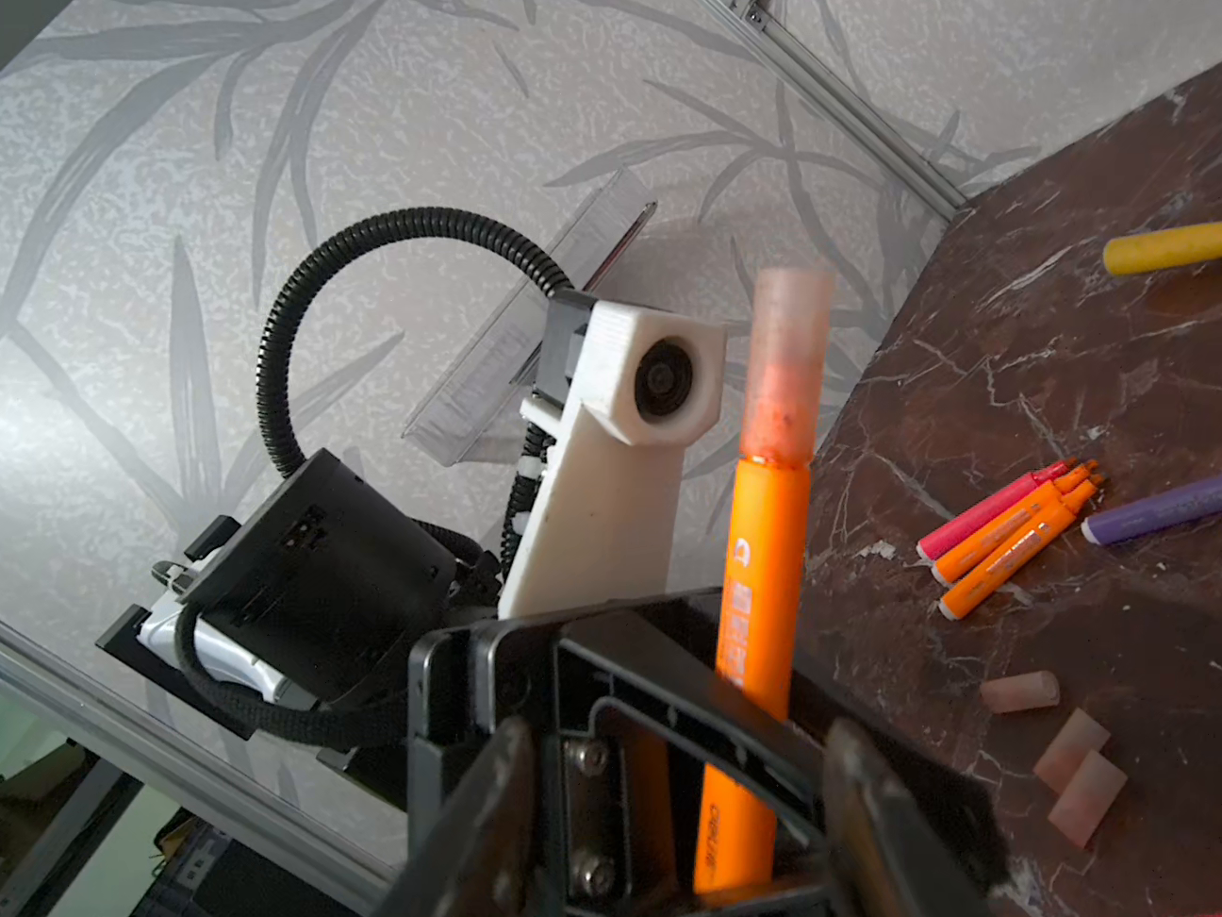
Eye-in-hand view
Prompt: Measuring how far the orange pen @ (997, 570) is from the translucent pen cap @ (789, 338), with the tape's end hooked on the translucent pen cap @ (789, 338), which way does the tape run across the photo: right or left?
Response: right

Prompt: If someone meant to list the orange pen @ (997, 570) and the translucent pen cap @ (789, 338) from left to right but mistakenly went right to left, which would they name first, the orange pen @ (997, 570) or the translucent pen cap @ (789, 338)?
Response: the orange pen

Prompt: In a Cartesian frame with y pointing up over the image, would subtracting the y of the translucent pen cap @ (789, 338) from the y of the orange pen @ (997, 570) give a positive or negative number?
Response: negative

